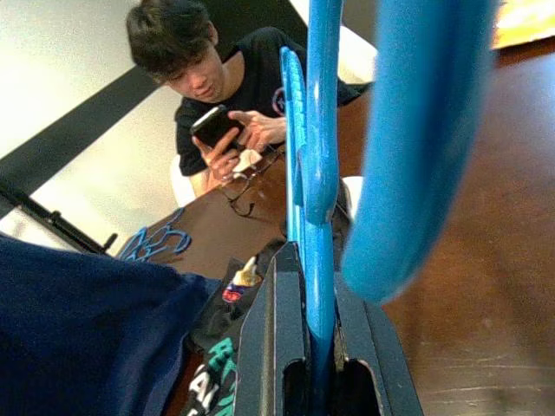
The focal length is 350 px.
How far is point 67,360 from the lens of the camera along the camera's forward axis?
31.9cm

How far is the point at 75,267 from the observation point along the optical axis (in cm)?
33.5

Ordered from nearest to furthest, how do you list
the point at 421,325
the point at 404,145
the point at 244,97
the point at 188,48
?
the point at 404,145 → the point at 421,325 → the point at 188,48 → the point at 244,97

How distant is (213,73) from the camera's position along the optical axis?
32.09 inches

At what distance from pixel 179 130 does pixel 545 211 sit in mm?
890

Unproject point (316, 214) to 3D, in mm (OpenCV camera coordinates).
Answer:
(8, 3, 71)

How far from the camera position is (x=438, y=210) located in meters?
0.05

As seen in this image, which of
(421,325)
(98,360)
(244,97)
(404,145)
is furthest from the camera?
(244,97)

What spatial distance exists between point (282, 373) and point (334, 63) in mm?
60

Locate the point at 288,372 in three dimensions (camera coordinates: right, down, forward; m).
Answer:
(0.002, 0.032, 0.065)

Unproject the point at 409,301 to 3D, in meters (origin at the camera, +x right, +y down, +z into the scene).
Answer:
(0.087, 0.066, 0.229)

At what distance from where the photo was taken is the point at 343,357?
0.07m

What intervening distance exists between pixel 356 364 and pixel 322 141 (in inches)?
1.69

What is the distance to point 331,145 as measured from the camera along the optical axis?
68mm

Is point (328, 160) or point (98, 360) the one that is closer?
point (328, 160)

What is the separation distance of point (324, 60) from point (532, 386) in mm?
175

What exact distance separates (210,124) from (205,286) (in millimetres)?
306

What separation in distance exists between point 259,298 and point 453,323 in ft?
0.54

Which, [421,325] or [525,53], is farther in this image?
[525,53]

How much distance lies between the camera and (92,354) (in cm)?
33.5

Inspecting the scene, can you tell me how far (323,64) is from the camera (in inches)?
2.70

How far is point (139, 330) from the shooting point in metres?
0.37

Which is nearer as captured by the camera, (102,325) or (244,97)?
(102,325)
